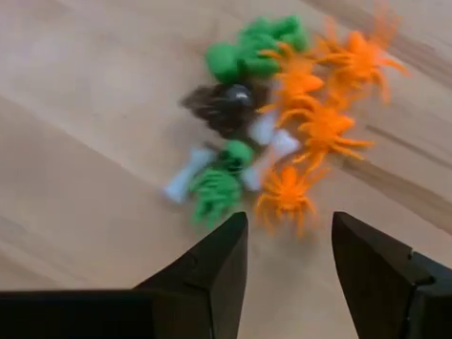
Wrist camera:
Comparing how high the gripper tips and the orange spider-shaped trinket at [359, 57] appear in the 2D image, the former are lower.
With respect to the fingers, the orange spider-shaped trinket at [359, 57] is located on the right.
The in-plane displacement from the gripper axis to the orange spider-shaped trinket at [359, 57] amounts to 2.1 cm right and 5.5 cm up.
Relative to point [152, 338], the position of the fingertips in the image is higher.
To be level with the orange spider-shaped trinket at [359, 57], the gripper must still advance 1.5 cm.
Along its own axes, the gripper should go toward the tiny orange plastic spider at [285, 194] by 0.3 cm left and 0.9 cm up.
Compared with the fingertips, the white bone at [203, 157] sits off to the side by 3.3 cm left.
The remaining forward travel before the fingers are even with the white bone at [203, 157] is 1.3 cm.
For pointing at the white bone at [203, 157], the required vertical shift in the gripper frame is up.
